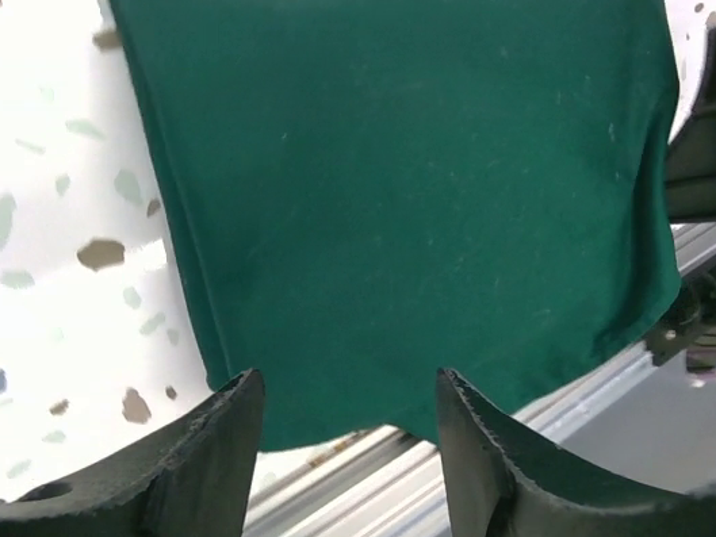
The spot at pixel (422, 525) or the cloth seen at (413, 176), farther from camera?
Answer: The spot at pixel (422, 525).
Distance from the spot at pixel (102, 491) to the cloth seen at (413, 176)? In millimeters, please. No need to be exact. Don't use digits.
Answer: One hundred ninety-one millimetres.
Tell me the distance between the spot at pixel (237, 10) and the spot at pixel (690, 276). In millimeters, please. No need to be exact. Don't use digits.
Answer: Four hundred forty millimetres.
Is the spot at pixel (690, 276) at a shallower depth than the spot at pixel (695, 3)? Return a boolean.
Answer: False
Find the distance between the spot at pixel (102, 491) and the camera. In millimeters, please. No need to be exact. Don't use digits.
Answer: Seventy-one millimetres.
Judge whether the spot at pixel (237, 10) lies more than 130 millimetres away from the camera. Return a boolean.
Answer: True
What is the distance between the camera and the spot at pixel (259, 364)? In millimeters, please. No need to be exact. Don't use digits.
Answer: Two hundred twenty-seven millimetres.
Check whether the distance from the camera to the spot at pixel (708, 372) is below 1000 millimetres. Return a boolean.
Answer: True
